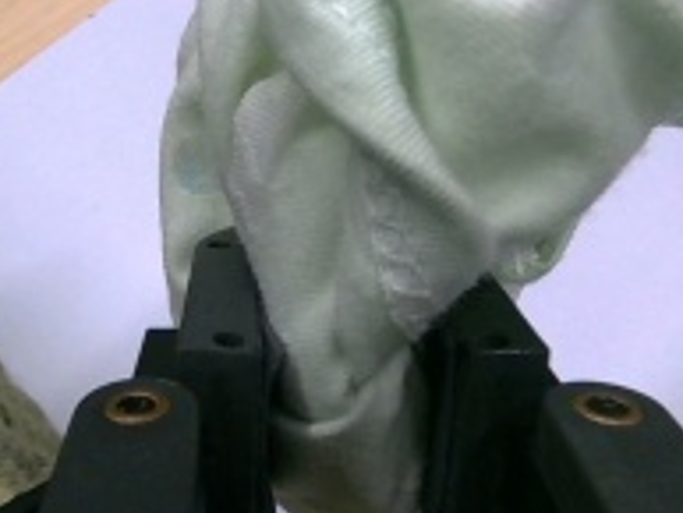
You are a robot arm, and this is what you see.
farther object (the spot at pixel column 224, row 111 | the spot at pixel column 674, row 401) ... spot at pixel column 674, row 401
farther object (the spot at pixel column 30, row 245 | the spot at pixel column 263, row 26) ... spot at pixel column 30, row 245
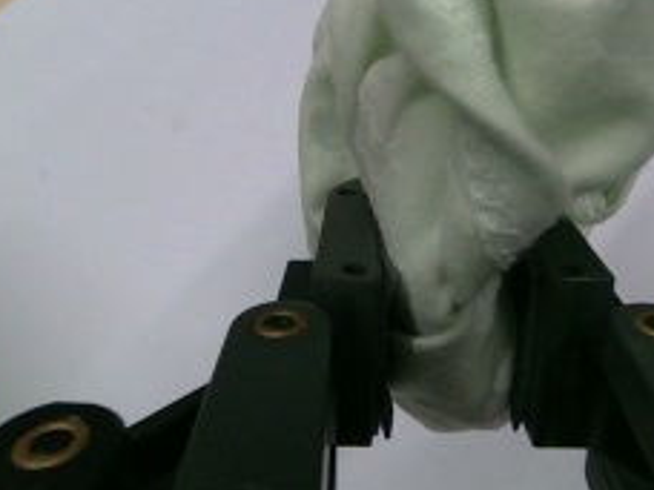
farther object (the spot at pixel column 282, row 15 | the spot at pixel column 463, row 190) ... spot at pixel column 282, row 15
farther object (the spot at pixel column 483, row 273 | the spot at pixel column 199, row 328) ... spot at pixel column 199, row 328
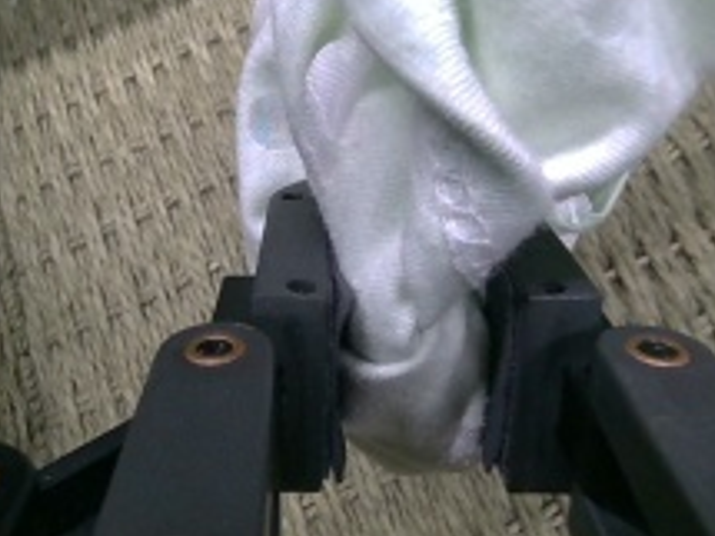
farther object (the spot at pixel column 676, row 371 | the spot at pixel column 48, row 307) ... spot at pixel column 48, row 307
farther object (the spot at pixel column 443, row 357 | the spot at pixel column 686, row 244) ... spot at pixel column 686, row 244
